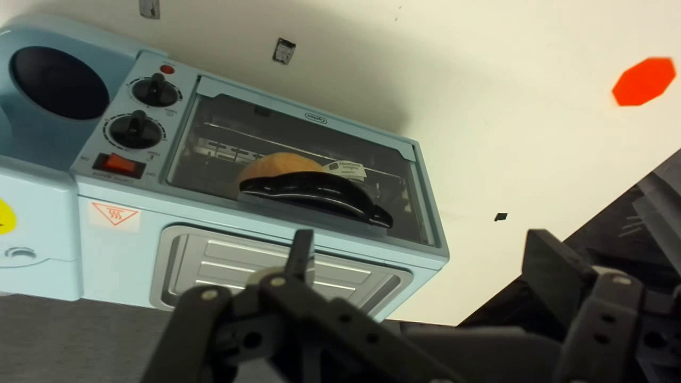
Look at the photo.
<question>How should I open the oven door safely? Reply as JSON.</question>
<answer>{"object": "oven door", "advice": "Grip the black handle and pull gently, keeping clear of surfaces that may be hot."}</answer>
<question>between pixel (4, 191) and pixel (544, 42) which is further from camera</question>
<answer>Pixel (544, 42)</answer>
<question>Give me the range from the camera to pixel (21, 55).</question>
<answer>Roughly 38 cm</answer>
<question>From the camera, how far is pixel (189, 271)?</question>
<answer>Roughly 35 cm</answer>
<question>How far away does the black door handle seen at (314, 192) sit from the point where this was shot?</question>
<answer>Roughly 31 cm</answer>
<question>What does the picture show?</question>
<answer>A light blue toaster oven with black knobs and a glass door sits on a pale surface, with dark gripper fingers in the foreground.</answer>
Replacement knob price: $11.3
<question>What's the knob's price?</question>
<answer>$11.3</answer>
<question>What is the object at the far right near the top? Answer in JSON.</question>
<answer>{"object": "red-orange octagonal patch"}</answer>
